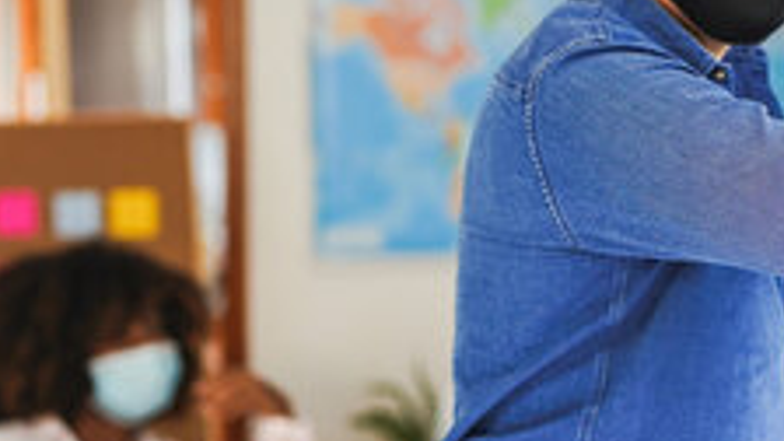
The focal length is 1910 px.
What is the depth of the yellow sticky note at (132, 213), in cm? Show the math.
Opposite edges: (104, 213), (161, 213)
Real size ≈ 14.1 cm
Size in pixels = 161 − 104 = 57 px
Distance from the camera = focal length × real size ÷ size in pixels = 1910 × 14.1 ÷ 57 = 472.5 cm
